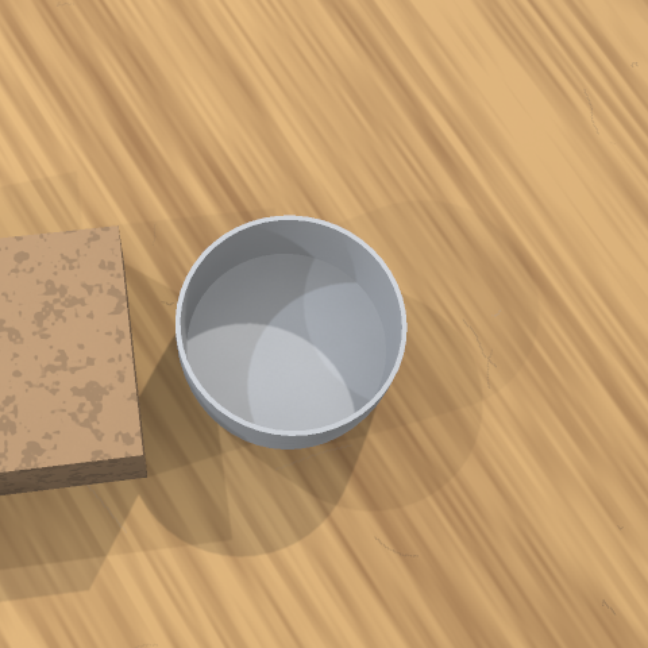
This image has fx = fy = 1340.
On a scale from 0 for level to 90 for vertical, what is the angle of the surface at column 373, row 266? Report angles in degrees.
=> 88
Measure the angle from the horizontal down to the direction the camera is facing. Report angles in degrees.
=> 71
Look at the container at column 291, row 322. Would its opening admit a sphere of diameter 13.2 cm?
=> no
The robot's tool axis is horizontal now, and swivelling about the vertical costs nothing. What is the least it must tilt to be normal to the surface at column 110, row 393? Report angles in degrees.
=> 90
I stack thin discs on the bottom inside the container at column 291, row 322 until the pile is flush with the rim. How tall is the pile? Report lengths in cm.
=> 2.4
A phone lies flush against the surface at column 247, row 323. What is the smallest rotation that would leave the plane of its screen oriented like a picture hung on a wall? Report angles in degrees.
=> 90
